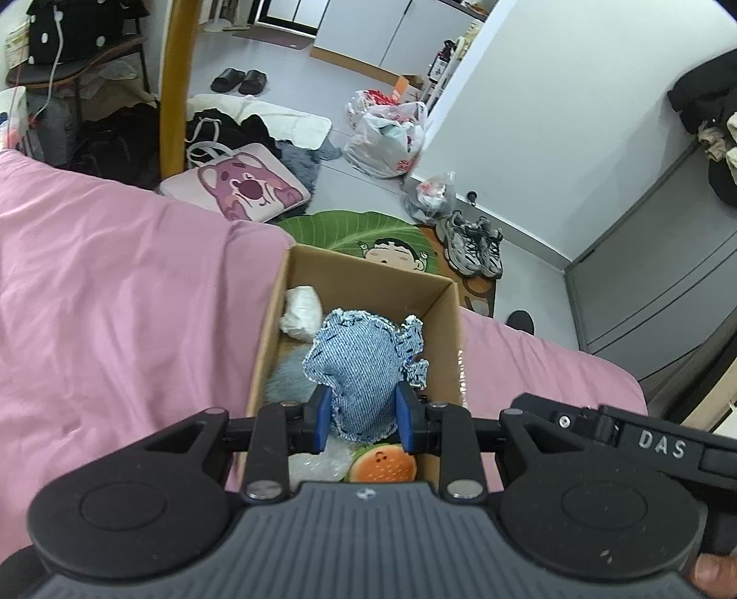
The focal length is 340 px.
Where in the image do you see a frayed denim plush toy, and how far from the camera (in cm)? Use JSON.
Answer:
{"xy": [362, 363], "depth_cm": 14.3}

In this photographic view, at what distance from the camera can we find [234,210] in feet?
2.77

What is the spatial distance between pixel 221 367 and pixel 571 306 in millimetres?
1536

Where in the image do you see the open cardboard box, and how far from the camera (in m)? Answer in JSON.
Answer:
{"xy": [454, 322], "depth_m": 0.293}

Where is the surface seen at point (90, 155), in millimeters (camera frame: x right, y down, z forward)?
(-822, -458, 698)

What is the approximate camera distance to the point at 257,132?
1.05 metres

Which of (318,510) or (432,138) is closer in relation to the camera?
(318,510)

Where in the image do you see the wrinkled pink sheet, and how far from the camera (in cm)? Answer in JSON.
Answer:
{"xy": [115, 300], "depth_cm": 28.0}

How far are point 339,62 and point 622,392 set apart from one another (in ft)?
7.84

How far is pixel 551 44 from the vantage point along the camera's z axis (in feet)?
2.41

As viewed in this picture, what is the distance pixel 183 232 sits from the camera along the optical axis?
33.8cm

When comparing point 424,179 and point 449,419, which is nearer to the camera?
point 449,419

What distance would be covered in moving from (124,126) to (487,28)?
125.0cm

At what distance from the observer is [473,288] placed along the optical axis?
116.1 centimetres

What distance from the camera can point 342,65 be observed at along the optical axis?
1.90 m

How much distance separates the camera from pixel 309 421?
10.3 centimetres

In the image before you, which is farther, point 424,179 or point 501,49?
point 424,179

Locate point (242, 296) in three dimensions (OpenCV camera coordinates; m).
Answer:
(-0.123, -0.012, 0.332)

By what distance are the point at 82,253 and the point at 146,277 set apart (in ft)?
0.31

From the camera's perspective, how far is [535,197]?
124.1 centimetres
